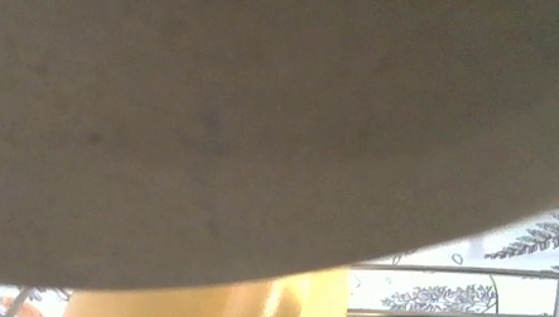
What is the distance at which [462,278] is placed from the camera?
21.9cm

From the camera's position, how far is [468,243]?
0.20 metres

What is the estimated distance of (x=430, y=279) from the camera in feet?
0.73

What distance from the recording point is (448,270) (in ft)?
0.71

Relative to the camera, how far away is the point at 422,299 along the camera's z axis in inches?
9.24

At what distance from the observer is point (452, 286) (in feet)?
0.73
